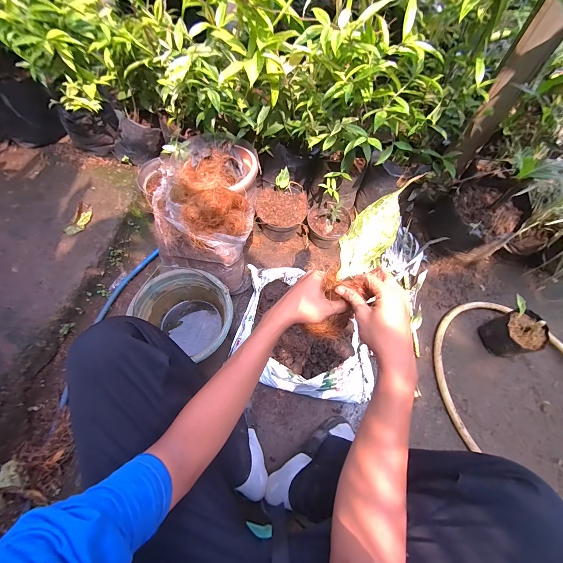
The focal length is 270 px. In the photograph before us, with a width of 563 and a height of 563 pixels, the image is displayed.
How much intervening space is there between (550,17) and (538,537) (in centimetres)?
91.3

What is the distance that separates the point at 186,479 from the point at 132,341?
20.0cm

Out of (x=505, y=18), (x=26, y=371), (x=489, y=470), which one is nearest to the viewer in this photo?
(x=489, y=470)

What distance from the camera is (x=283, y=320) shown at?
406 mm

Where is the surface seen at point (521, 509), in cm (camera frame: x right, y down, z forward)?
(26.0, 24.7, 28.9)

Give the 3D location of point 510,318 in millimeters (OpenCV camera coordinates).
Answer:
(648, 105, 753)

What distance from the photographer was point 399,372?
1.077 feet

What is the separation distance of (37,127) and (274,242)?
1.00m

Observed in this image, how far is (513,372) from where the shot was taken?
780mm

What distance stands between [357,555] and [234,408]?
214mm

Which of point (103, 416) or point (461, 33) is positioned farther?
point (461, 33)

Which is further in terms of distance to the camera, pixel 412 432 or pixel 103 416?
pixel 412 432

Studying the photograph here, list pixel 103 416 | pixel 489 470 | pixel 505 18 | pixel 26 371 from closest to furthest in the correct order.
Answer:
pixel 489 470
pixel 103 416
pixel 505 18
pixel 26 371

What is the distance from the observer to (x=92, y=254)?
2.813ft

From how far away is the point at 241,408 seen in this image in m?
0.40

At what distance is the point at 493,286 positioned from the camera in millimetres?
907

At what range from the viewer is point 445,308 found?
86.1cm

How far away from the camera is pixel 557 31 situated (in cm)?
56.3

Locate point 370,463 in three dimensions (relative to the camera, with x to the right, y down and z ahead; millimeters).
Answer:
(108, 221, 323)

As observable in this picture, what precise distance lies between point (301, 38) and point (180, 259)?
0.59m

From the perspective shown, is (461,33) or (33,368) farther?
(33,368)

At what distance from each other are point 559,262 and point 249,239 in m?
0.99

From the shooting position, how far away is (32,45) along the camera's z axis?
2.374 ft
